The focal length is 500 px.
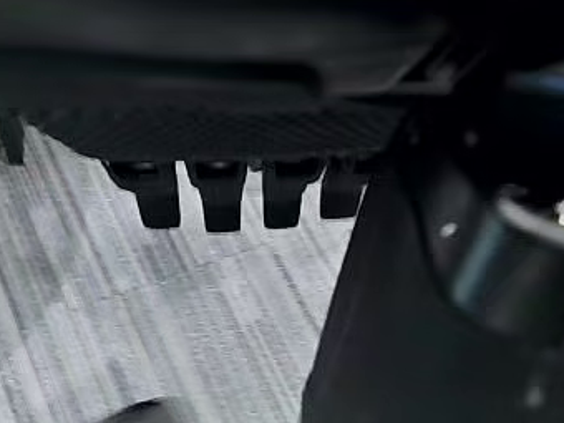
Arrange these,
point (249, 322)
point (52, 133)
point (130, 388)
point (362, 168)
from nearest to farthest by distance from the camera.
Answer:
point (52, 133) < point (362, 168) < point (130, 388) < point (249, 322)

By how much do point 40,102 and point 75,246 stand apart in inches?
26.50

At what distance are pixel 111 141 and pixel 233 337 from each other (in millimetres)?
630

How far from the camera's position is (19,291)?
62.5 centimetres

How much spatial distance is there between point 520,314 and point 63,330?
659 mm

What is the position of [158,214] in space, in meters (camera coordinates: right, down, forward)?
(-0.037, 0.001, 0.148)

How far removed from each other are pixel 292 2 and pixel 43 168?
76.9cm

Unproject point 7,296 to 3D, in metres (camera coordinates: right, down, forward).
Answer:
(-0.355, 0.108, 0.617)

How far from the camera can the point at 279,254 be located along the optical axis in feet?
2.532

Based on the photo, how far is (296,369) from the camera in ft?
2.228

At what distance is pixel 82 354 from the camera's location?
0.604m

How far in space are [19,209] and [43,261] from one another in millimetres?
87

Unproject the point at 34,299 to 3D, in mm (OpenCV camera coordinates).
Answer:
(-324, 113, 625)

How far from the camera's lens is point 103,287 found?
66.1cm

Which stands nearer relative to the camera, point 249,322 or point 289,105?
point 289,105

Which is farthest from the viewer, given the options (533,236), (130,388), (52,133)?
(130,388)

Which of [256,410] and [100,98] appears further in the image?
[256,410]

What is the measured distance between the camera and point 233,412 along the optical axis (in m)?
0.621

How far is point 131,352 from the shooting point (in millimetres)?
624

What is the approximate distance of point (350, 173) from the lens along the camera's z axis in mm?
112

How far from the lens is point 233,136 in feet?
0.241

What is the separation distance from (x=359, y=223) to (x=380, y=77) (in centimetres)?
1.6

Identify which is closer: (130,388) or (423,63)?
(423,63)
